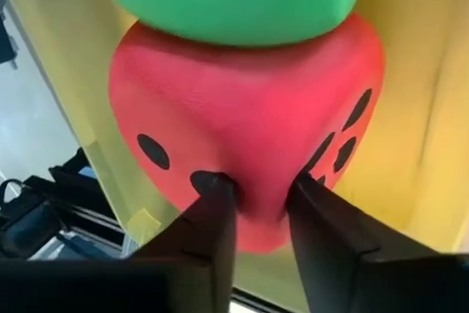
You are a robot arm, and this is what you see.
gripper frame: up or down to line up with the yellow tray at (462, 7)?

up

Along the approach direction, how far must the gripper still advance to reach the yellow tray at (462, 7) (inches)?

1.2 in

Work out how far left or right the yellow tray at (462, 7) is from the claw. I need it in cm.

7.0 cm right

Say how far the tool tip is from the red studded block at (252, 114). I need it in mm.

32 mm

